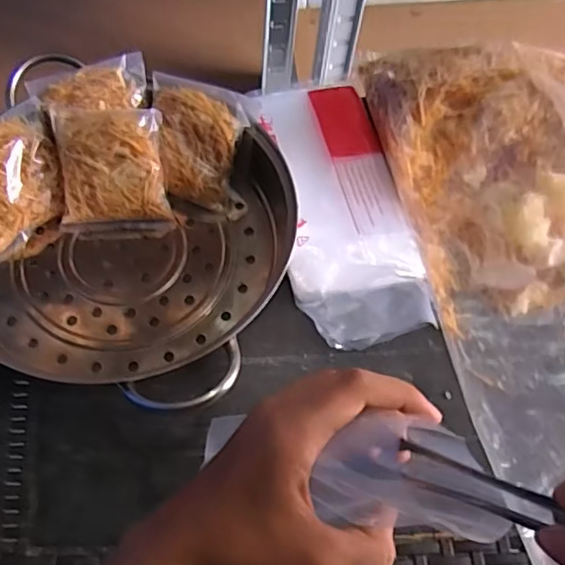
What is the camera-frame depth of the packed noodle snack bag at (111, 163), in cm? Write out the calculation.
Edge pixels: (50, 109), (174, 225)
Actual span across the line of sight ≈ 13.4 cm
Span in pixels = sqrt((174 - 50)^2 + (225 - 109)^2) = 170 px
Focal length ≈ 590 px
Distance = focal length * actual span / span in pixels = 590 * 13.4 / 170 = 46.5 cm
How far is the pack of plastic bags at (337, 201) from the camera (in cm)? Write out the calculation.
Edge pixels: (302, 88), (372, 347)
Actual span across the line of sight ≈ 20.8 cm
Span in pixels = sqrt((372 - 302)^2 + (347 - 88)^2) = 268 px
Distance = focal length * actual span / span in pixels = 590 * 20.8 / 268 = 45.8 cm
